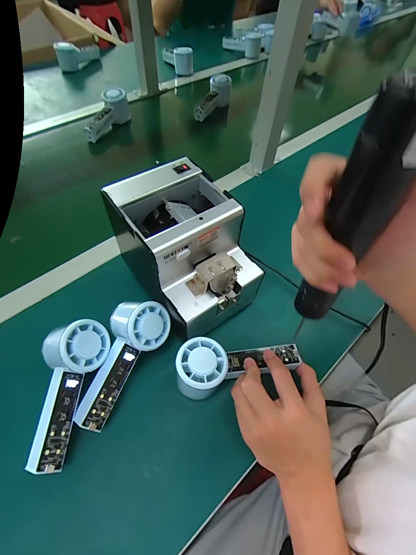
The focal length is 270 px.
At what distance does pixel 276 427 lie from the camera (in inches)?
10.52

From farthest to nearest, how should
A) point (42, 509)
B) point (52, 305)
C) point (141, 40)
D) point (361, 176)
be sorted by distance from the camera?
point (141, 40), point (52, 305), point (42, 509), point (361, 176)

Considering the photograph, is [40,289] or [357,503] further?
[40,289]

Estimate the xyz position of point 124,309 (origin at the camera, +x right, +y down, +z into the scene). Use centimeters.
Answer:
(-11.1, 4.3, 36.4)

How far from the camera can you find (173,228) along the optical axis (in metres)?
0.295

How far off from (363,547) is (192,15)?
62.39 inches

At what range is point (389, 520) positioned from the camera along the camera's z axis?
0.229 m

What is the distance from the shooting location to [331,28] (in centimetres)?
104.2

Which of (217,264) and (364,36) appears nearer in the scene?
(217,264)

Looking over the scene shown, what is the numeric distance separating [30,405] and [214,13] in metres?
1.513

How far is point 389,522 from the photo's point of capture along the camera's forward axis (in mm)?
227

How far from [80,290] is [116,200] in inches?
7.12

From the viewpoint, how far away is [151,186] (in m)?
0.331

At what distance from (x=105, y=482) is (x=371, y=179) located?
36.3cm

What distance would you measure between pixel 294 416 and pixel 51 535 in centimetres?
25.8

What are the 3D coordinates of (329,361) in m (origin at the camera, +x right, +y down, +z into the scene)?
(0.174, 0.120, 0.391)

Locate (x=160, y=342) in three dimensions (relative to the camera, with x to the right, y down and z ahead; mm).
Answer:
(-59, 80, 337)

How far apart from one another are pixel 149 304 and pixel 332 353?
0.885 ft

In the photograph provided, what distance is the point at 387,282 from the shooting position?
25.6 cm

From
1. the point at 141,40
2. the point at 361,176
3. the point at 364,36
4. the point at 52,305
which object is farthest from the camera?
the point at 364,36

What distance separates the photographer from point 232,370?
319 mm

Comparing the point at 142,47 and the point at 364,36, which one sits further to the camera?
the point at 364,36

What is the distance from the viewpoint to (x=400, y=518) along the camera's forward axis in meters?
0.220
